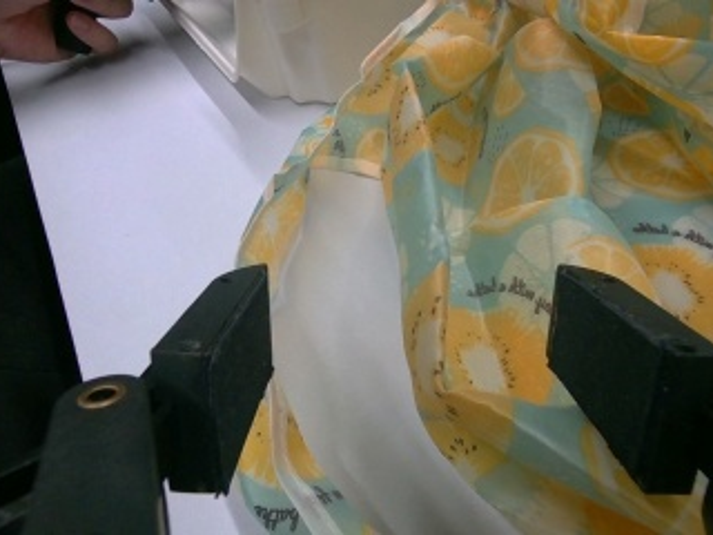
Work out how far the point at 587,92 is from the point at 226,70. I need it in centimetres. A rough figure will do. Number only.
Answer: 21
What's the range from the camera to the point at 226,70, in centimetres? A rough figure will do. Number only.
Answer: 30
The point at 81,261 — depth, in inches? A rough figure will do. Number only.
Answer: 9
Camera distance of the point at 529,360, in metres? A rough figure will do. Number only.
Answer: 0.15
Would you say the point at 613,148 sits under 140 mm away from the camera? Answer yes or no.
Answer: no
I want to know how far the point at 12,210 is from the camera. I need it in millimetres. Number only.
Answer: 365
